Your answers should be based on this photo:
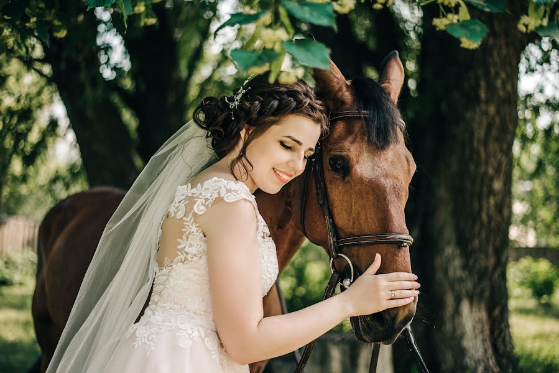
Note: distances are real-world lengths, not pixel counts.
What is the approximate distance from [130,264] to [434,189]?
313 centimetres

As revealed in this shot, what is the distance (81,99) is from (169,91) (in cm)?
148

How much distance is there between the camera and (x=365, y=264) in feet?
7.82

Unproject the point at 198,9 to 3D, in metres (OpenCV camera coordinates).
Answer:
(-0.95, -2.08, 6.04)

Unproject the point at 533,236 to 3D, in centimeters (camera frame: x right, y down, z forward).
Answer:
(1324, 261, 2695)

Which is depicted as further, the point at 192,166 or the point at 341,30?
the point at 341,30

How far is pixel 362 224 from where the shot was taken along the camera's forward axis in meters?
2.43

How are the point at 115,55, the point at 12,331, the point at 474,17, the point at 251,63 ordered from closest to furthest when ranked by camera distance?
the point at 251,63
the point at 474,17
the point at 115,55
the point at 12,331

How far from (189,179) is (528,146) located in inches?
236

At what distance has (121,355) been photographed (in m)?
2.09

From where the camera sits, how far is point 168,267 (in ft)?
7.13

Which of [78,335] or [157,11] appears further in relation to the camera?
[157,11]

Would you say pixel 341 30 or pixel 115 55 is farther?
pixel 115 55

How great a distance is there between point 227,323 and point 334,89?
1.41 m

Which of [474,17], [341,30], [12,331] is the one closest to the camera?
[474,17]

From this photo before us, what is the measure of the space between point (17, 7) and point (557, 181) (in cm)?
1199

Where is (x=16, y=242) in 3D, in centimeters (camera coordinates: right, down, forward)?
(-1038, 222, 2038)

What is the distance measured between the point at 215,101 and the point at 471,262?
3.17 metres

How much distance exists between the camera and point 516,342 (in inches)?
307

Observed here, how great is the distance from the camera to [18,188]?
68.9 feet

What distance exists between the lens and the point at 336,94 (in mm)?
2764

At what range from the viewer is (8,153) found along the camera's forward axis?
7777 mm

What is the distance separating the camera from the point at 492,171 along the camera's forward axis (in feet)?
15.0
